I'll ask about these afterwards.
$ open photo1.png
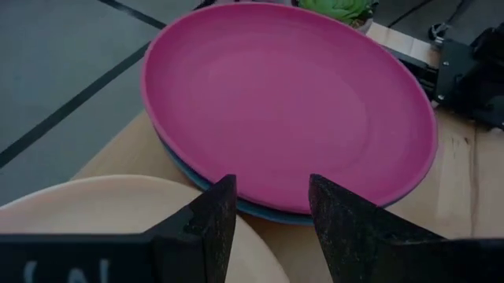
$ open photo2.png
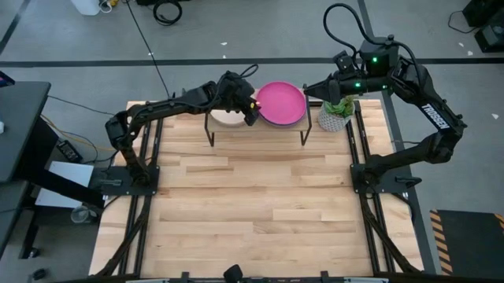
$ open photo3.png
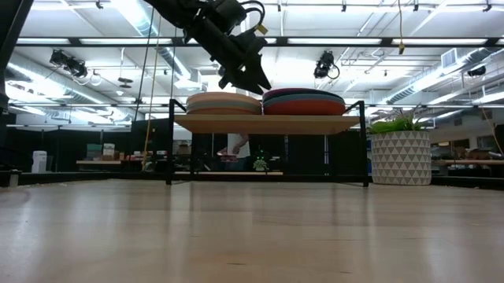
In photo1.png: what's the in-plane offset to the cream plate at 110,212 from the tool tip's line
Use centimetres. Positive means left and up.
[9.3, -3.2]
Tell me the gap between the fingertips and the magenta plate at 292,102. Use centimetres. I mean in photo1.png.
9.8
